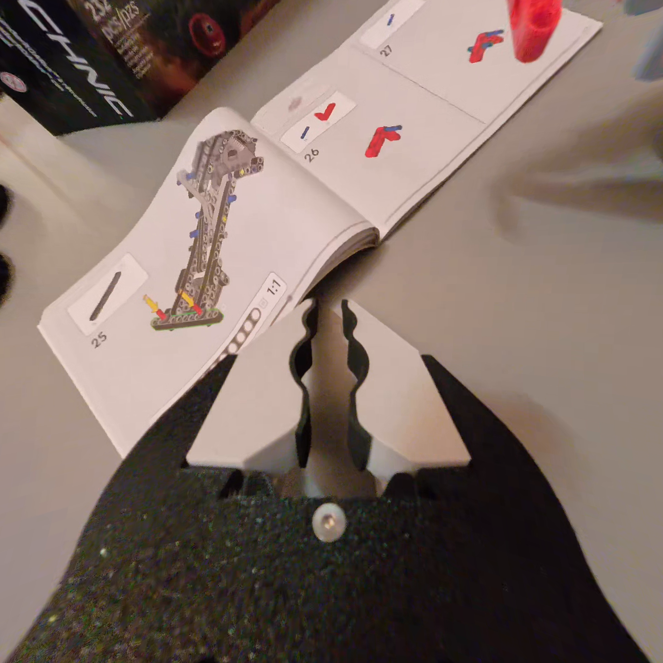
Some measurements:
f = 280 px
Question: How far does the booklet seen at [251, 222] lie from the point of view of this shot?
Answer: about 158 millimeters

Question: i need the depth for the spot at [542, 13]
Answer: about 68 millimeters

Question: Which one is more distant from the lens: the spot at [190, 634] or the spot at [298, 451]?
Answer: the spot at [298, 451]

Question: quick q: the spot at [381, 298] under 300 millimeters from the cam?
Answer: yes

